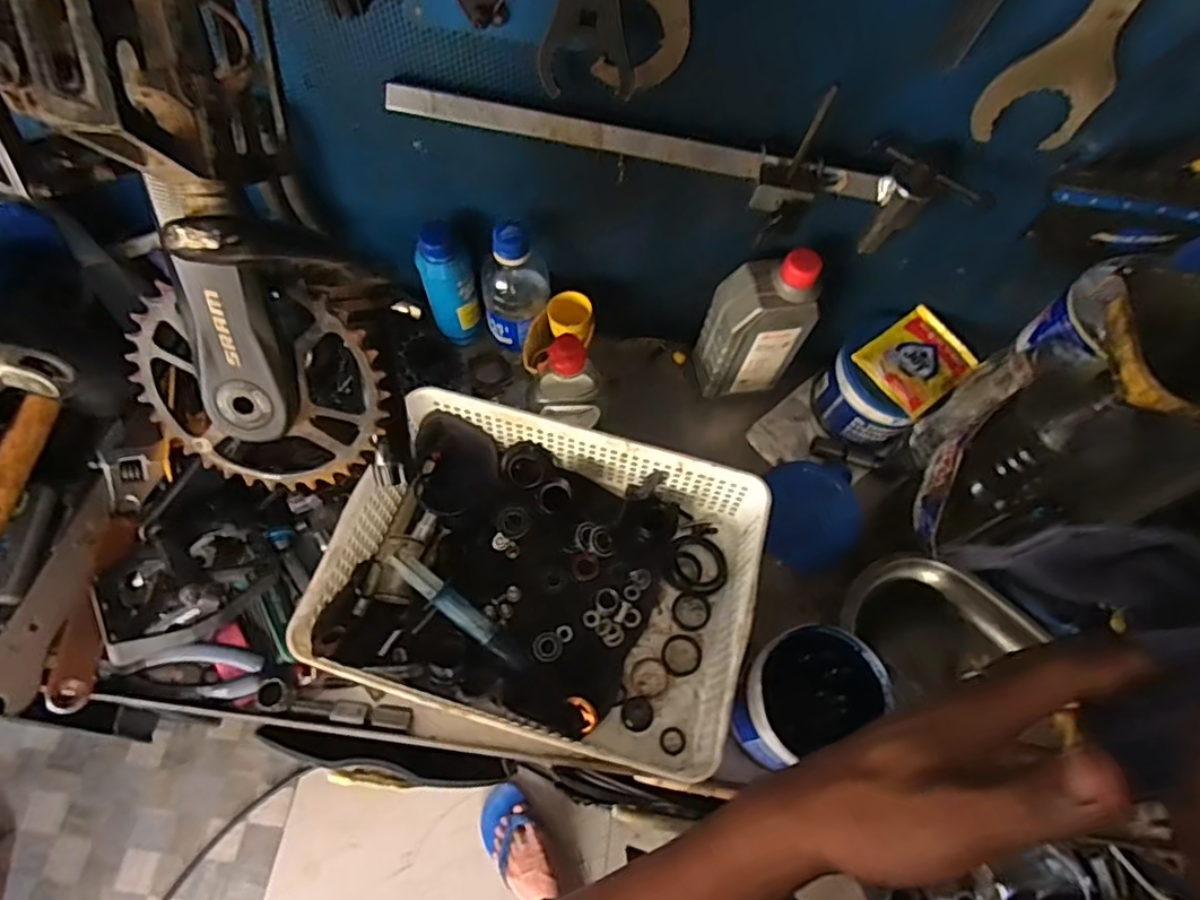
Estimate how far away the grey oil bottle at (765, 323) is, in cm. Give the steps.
Endpoints: (795, 248), (742, 394)
Physical size ≈ 14.4 cm
Size in the image = √((795 − 742)² + (394 − 248)²) = 155 px
Focal length ≈ 660 px
Distance = focal length × physical size ÷ size in the image = 660 × 14.4 ÷ 155 = 61.3 cm
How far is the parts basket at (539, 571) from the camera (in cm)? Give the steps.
Endpoints: (332, 534), (747, 644)
Physical size ≈ 36.3 cm
Size in the image = √((747 − 332)² + (644 − 534)²) = 429 px
Distance = focal length × physical size ÷ size in the image = 660 × 36.3 ÷ 429 = 55.8 cm
